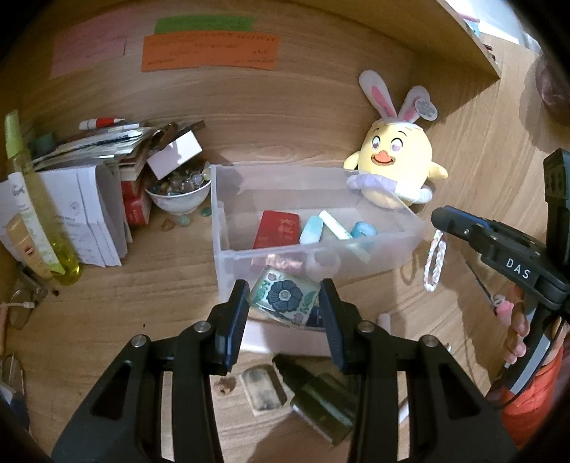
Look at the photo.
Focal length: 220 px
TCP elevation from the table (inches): 3.5
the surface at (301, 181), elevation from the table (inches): 2.1
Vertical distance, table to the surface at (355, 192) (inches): 1.3
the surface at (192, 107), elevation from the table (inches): 5.7
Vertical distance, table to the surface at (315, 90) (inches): 7.3
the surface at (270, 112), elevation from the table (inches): 5.3
